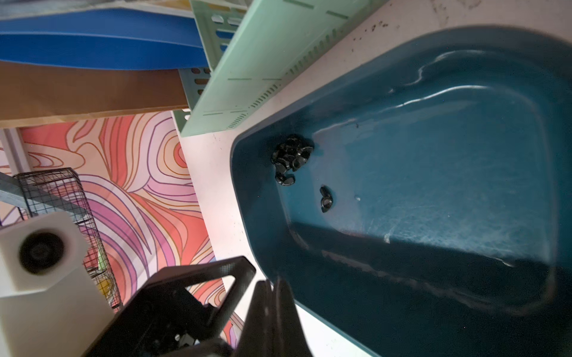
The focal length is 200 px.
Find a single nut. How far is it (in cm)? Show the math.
Location: (326, 198)
Edges: (326, 186), (327, 211)
Apparent size = sqrt((327 - 326)^2 + (211 - 186)^2) = 25 px
Physical size: about 2.5 cm
Depth = focal length * physical size / apparent size = 200 * 2.5 / 25 = 20.0 cm
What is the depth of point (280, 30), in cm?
13.6
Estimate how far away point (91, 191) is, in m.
0.56
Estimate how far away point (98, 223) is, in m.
0.56
